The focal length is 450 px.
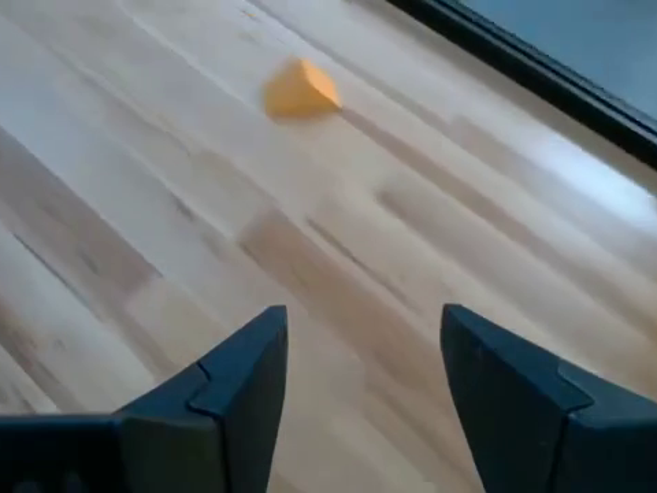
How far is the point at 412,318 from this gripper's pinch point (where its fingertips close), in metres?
0.18

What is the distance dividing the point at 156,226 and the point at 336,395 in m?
0.16

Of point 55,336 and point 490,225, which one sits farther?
point 490,225

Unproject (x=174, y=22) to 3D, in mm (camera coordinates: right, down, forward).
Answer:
(-131, -190, 374)

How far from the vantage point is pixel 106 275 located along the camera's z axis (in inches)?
10.68

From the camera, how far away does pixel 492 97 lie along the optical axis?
14.88 inches

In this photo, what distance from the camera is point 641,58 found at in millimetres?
434

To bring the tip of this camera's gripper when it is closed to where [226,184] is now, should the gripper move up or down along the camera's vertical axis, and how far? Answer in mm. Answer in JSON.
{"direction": "up", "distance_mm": 63}

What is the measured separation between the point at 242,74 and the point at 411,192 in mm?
166

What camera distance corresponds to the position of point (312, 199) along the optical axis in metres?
0.31

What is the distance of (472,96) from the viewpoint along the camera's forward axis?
37.6cm

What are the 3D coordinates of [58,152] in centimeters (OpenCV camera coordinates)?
(-18.8, -6.5, 30.6)

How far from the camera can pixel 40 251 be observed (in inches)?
10.75

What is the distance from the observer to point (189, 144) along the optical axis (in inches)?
12.65

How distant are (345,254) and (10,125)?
0.836ft

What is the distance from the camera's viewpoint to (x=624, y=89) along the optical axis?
1.336 feet

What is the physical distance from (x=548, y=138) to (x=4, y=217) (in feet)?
1.33

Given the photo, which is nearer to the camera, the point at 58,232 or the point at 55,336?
the point at 55,336

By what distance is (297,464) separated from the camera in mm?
238

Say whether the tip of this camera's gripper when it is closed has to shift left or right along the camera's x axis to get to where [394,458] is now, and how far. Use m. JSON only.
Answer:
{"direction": "right", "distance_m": 0.027}

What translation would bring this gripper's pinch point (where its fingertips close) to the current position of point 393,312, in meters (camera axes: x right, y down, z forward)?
(0.031, 0.023, 0.174)

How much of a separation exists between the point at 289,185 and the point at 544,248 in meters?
0.19

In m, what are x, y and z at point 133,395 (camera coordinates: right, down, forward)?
(-0.108, 0.082, 0.244)

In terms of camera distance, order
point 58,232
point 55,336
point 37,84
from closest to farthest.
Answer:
point 55,336 < point 58,232 < point 37,84

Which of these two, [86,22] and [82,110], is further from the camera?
[86,22]

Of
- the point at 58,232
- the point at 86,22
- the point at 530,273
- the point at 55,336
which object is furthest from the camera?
the point at 86,22

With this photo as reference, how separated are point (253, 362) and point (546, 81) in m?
0.39
